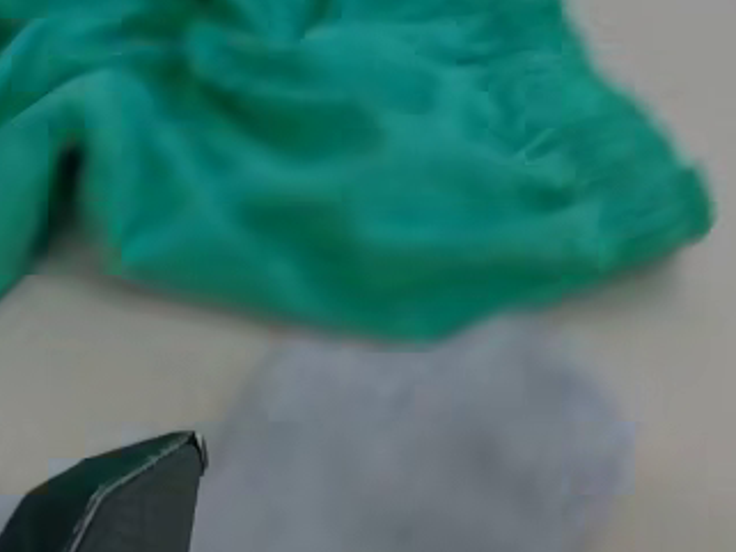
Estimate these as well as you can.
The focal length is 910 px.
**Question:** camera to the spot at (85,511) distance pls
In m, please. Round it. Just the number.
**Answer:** 0.07

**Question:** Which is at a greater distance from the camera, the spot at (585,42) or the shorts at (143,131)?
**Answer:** spot at (585,42)

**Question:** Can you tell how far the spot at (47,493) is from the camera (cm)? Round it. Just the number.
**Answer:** 8

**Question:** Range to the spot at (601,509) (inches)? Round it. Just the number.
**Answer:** 7

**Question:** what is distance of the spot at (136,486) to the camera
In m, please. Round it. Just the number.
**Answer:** 0.08

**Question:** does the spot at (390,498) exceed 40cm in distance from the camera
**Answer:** No.

